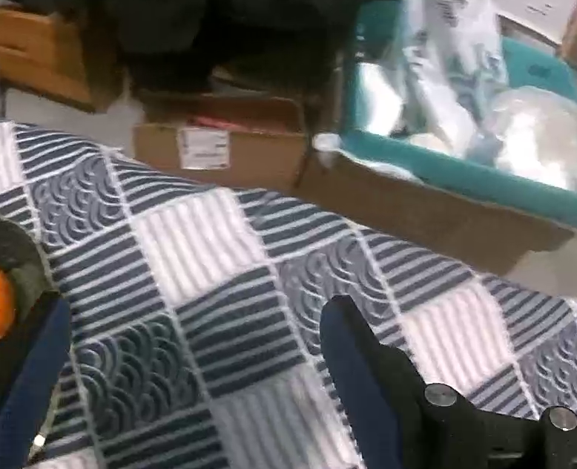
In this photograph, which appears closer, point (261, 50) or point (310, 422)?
point (310, 422)

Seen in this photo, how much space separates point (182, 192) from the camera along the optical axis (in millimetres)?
330

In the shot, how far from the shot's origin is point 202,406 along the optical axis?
25.5 cm

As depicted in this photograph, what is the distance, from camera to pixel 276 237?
0.329 metres

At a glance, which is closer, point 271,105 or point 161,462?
point 161,462

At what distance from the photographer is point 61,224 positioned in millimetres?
315

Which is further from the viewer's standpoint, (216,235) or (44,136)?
(44,136)

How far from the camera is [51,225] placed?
0.315 meters

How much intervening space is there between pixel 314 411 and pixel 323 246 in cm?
11.8

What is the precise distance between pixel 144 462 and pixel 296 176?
56.5cm

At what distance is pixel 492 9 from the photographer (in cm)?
52.9

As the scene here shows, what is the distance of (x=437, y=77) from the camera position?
49.6cm

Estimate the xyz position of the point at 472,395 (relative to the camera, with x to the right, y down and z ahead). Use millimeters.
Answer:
(144, 122, 313)

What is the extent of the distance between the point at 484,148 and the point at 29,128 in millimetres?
487

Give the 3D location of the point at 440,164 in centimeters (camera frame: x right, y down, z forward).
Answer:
(16.3, -6.9, 46.2)

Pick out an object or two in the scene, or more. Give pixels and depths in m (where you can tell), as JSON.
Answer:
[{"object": "teal bin", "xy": [473, 168], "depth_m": 0.457}, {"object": "bowl", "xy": [35, 257]}]

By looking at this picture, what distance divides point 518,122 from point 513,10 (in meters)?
0.248

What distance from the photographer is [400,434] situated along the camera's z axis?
0.075 m
